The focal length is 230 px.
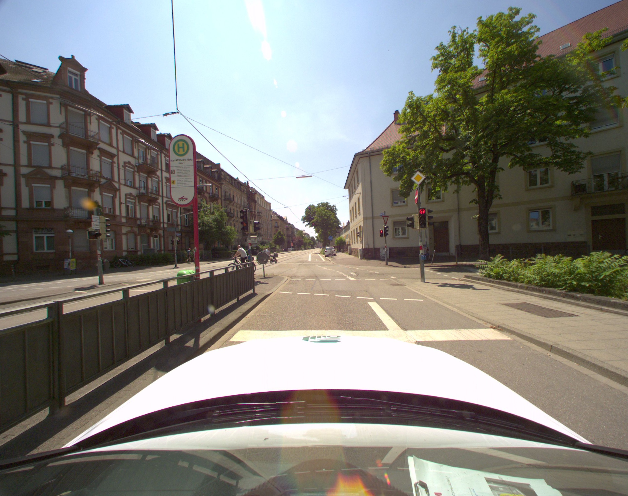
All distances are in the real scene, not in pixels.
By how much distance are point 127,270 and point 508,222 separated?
32491 mm

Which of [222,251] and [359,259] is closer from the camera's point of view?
[359,259]

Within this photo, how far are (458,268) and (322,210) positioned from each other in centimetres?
4155

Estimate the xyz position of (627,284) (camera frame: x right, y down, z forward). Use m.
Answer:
(6.54, 0.79, 4.98)

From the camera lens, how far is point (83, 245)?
22.0 meters

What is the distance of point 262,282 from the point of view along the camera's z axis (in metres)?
10.1

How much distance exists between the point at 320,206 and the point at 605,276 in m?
59.0

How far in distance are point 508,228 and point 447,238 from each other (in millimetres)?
4258

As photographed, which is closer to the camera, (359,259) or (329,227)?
(359,259)

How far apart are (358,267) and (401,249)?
6316 mm

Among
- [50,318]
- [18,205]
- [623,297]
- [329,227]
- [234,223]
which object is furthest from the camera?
[234,223]

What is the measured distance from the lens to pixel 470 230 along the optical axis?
19.4m

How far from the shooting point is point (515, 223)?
17.7 meters

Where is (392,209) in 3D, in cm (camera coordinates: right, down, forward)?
(703, -344, 2226)

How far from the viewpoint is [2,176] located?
19.3 meters

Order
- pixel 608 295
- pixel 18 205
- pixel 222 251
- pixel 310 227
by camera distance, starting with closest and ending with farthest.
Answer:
1. pixel 608 295
2. pixel 18 205
3. pixel 222 251
4. pixel 310 227

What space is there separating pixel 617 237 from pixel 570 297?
15.8m

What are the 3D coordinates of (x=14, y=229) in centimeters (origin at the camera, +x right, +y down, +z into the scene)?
(-2548, -139, 1968)

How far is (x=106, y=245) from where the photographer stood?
945 inches

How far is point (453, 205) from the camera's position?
1996 cm

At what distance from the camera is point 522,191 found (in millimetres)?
17392

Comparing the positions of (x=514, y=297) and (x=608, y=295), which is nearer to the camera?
(x=608, y=295)

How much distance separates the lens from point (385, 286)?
29.7 feet
